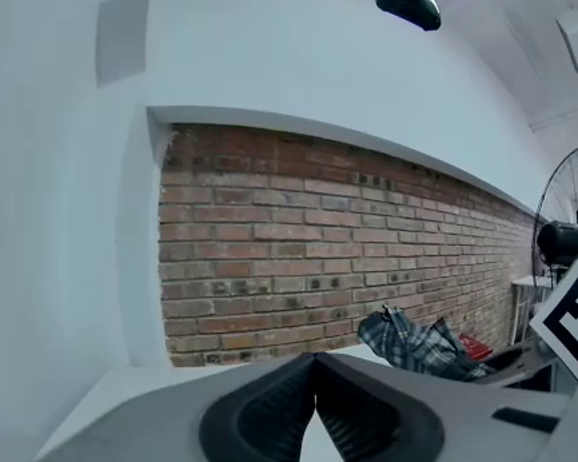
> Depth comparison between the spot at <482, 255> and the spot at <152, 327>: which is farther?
The spot at <482, 255>.
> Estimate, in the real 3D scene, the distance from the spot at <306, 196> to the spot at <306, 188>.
3.0 centimetres.
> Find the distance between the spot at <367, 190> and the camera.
79.2 centimetres.
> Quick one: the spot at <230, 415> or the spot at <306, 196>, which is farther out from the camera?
The spot at <306, 196>.
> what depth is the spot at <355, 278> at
73.4 centimetres.
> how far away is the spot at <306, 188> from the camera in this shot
72.6 centimetres.
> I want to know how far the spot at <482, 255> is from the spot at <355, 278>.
107.8 centimetres.
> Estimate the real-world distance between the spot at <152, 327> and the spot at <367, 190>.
90.7 centimetres.
